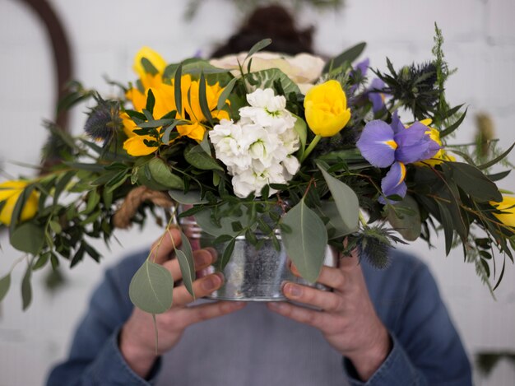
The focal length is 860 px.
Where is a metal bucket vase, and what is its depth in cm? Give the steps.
Position in the image: (252, 267)
Edges: (184, 232), (326, 288)
Apparent size = √((326 - 184)² + (288 - 232)²) = 153 px
Real size ≈ 18.3 cm
Depth = focal length · real size / apparent size = 860 · 18.3 / 153 = 102.9 cm
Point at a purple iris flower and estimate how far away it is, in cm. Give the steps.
Position in the image: (395, 151)
Edges: (382, 202), (396, 113)
Apparent size = √((396 - 382)² + (202 - 113)²) = 90 px
Real size ≈ 9.8 cm
Depth = focal length · real size / apparent size = 860 · 9.8 / 90 = 93.6 cm
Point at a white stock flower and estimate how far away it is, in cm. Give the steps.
Position in the image: (258, 144)
Edges: (247, 196), (269, 89)
Apparent size = √((269 - 247)² + (196 - 89)²) = 109 px
Real size ≈ 11.9 cm
Depth = focal length · real size / apparent size = 860 · 11.9 / 109 = 93.9 cm
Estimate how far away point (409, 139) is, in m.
0.926
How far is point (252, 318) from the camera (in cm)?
153.7
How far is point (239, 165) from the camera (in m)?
0.930
